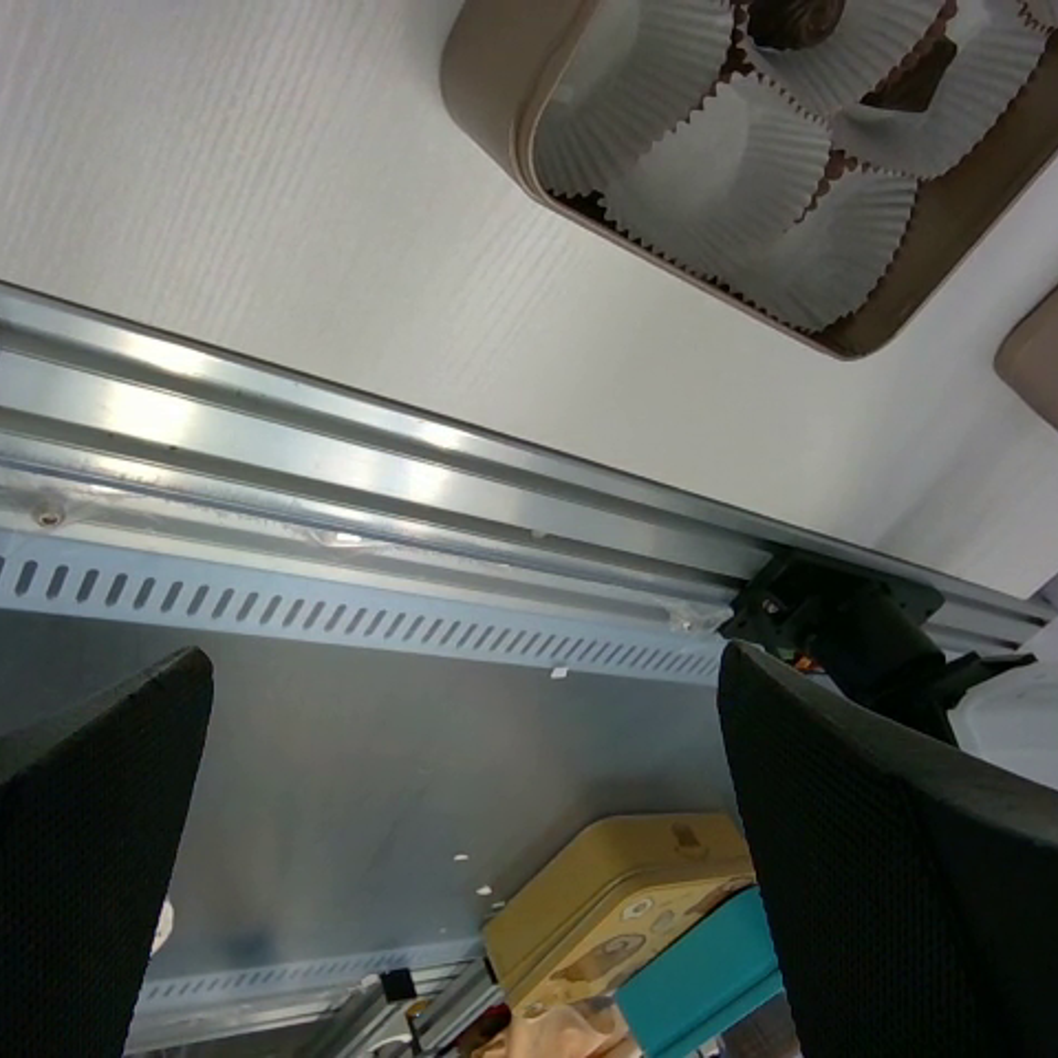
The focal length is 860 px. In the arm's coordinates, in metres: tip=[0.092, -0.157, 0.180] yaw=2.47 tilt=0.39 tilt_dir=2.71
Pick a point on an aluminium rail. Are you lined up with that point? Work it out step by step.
Aluminium rail: pixel (408, 474)
Going straight down, the gripper lands at: (249, 227)
Error right in the image ≈ 0.044 m
Error up in the image ≈ -0.113 m
Image right, in the arm's axes = (cos(yaw), sin(yaw)) = (cos(2.47), sin(2.47)) = (-0.783, 0.622)
Image up, in the arm's axes = (-sin(yaw), cos(yaw)) = (-0.622, -0.783)
Move = error right · image right + error up · image up = 0.044 · (-0.783, 0.622) + (-0.113) · (-0.622, -0.783) = (0.036, 0.116) m
Target = tip + move = (0.092, -0.157) + (0.036, 0.116) = (0.128, -0.041) m
Distance to move = √(0.036² + 0.116²) = 0.121 m
Lined up (within 0.02 m)? 0.121 ≥ 0.02, so no
